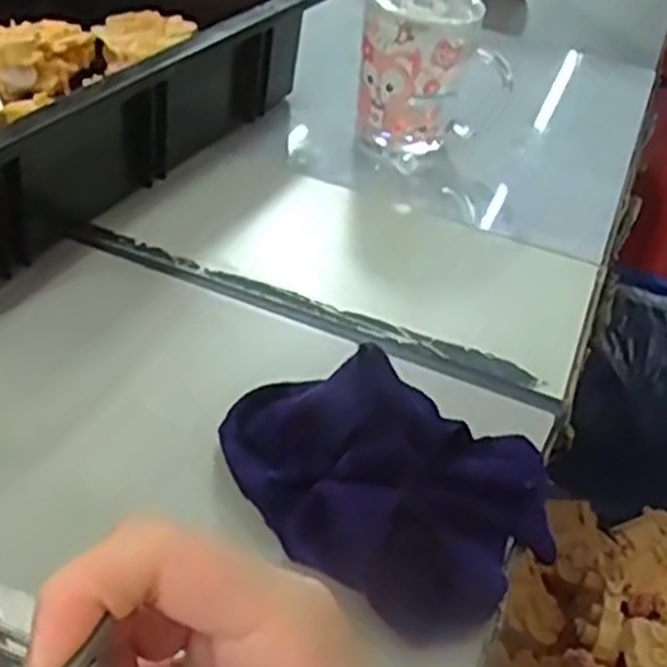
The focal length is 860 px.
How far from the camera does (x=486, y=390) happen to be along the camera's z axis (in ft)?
1.509

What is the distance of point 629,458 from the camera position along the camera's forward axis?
32.37 inches

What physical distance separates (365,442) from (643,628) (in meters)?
0.397

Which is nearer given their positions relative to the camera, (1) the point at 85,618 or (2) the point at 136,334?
(1) the point at 85,618

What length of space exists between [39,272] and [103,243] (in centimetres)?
5.2

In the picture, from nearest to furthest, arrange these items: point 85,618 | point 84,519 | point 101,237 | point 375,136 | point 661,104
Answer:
point 85,618 < point 84,519 < point 101,237 < point 375,136 < point 661,104

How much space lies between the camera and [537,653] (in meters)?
0.683

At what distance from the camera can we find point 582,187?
28.02 inches

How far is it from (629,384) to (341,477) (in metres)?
0.498

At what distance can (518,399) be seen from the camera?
1.506 feet

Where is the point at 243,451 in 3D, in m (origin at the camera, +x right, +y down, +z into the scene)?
(-0.041, 0.054, 0.394)

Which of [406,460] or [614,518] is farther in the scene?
[614,518]

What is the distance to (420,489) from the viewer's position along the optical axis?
360mm

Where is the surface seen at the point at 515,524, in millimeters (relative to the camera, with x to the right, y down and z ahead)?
(83, 87, 390)

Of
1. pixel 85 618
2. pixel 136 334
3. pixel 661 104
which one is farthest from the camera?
pixel 661 104

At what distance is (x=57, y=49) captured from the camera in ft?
2.079

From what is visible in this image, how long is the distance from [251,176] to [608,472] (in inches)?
18.09

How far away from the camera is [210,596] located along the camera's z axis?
183mm

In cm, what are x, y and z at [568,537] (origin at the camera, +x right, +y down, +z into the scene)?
(21.5, 18.6, 78.6)

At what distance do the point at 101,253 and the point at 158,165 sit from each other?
8.0 cm

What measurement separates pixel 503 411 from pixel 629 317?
37.8cm

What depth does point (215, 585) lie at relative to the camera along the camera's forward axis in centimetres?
18.3
